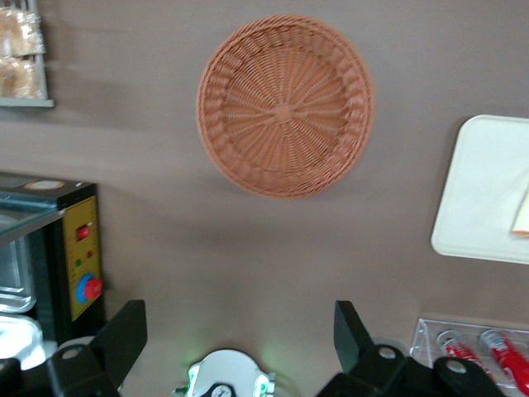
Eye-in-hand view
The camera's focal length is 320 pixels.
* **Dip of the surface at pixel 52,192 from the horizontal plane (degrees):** 88
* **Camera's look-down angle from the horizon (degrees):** 73
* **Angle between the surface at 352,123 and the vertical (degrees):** 35
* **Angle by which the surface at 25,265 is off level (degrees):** 17
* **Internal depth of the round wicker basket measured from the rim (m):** 0.046
